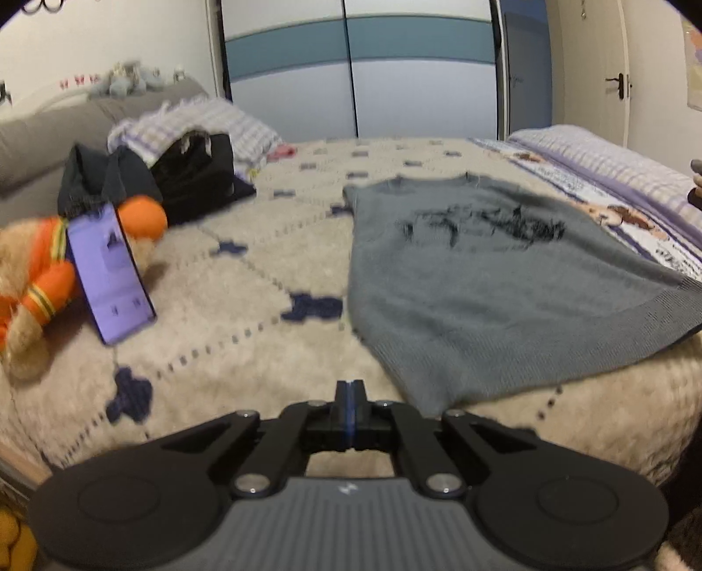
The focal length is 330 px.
what's the real distance the spot at x=230, y=264 to the wardrobe at pixel x=360, y=66
A) 3302 mm
B) 1730 mm
C) 6304 mm
D) 12034 mm
Answer: B) 1730 mm
What's the distance between the spot at x=127, y=228 and the spot at x=478, y=79?
A) 928 mm
B) 1971 mm
Answer: B) 1971 mm
What distance is there between the spot at x=166, y=67 and the spot at x=570, y=442?
A) 5117 mm
B) 1804 mm
C) 3039 mm
D) 1071 mm
Answer: B) 1804 mm
What depth does the camera see the wardrobe at pixel x=360, y=66 at?
A) 507 mm
B) 871 mm
C) 1497 mm
Answer: C) 1497 mm
